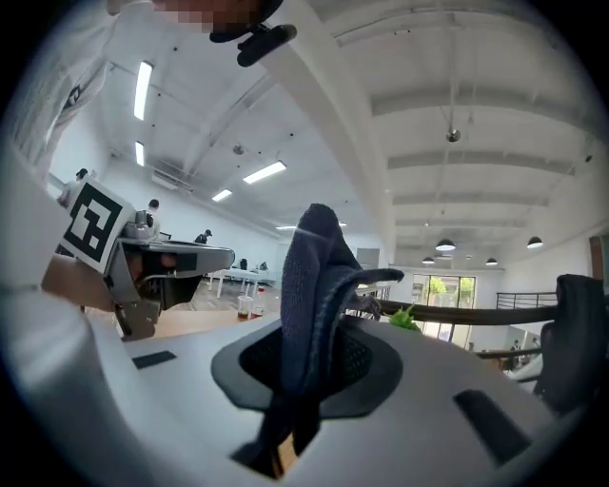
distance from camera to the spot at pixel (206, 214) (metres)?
approximately 4.629m
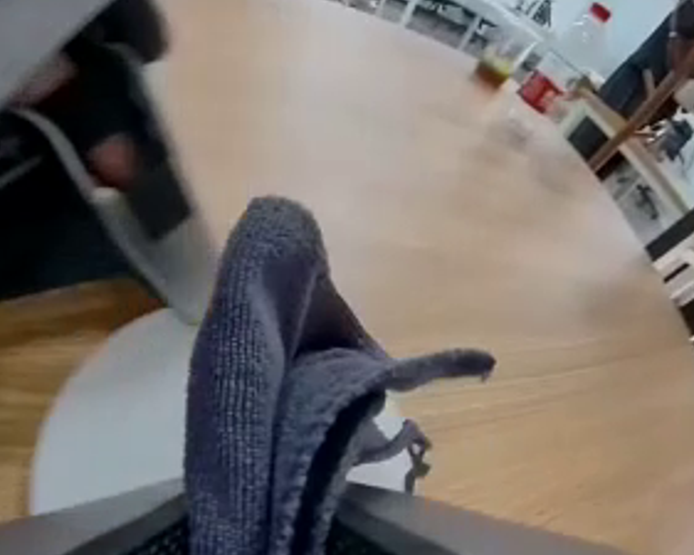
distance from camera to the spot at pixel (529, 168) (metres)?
approximately 0.472m
